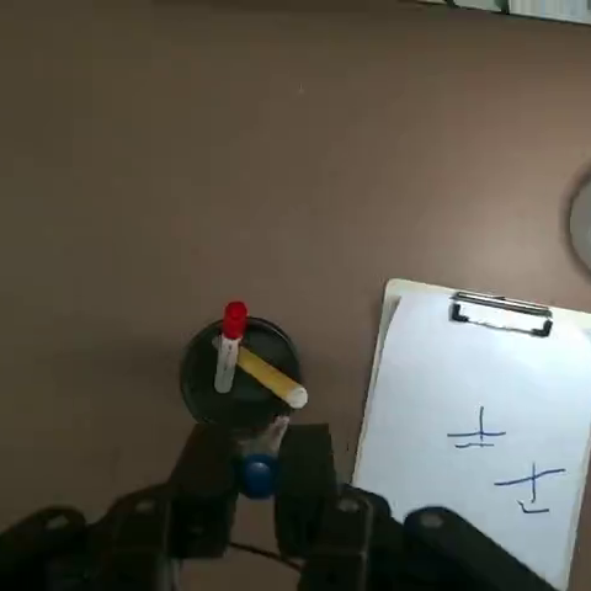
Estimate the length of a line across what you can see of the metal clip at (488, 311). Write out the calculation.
True size ≈ 9.9 cm
Edges: (450, 305), (551, 323)
Size in pixels = √((551 - 450)² + (323 - 305)²) = 103 px
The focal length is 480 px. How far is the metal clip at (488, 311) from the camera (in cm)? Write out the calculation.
Distance = focal length × true size / size in pixels = 480 × 9.9 / 103 = 46.1 cm
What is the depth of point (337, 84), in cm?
44.7
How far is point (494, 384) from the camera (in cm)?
44.7
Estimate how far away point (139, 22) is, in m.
0.441
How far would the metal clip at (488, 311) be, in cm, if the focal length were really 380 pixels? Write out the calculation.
Distance = focal length × true size / size in pixels = 380 × 9.9 / 103 = 36.5 cm
